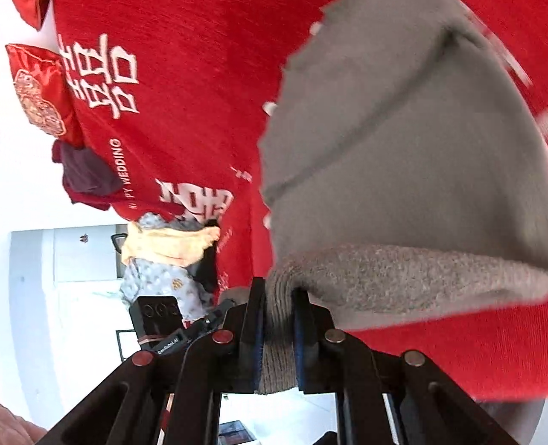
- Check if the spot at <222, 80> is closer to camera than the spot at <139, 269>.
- yes
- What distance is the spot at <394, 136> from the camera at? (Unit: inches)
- about 7.9 inches
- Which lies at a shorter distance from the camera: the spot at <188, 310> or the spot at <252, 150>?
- the spot at <252, 150>
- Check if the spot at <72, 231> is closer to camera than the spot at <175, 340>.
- no
